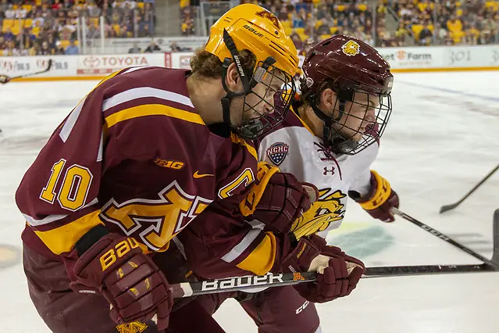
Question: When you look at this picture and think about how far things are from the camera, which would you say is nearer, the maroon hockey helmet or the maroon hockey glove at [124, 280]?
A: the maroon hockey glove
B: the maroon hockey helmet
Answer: A

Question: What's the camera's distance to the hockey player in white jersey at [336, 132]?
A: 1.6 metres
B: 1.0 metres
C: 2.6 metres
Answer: C

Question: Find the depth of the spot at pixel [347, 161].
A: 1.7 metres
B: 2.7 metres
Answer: B

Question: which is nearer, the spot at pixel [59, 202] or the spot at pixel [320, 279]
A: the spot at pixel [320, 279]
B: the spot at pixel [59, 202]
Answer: B

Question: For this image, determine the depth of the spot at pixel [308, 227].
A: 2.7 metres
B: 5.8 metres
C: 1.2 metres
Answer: A

